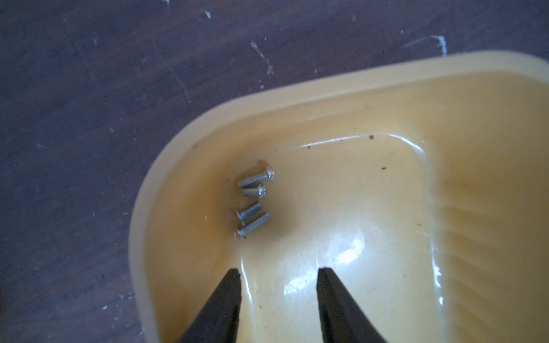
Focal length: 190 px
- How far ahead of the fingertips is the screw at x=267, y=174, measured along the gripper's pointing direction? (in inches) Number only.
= 2
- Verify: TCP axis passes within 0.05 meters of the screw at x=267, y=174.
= yes
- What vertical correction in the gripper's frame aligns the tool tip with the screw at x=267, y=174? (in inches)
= 1 up
